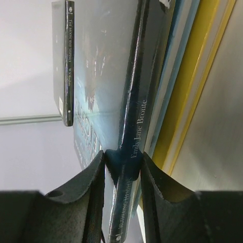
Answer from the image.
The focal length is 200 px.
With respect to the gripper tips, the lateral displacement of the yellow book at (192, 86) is 4.3 centimetres right.
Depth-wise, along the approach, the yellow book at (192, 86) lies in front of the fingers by 1.3 centimetres.
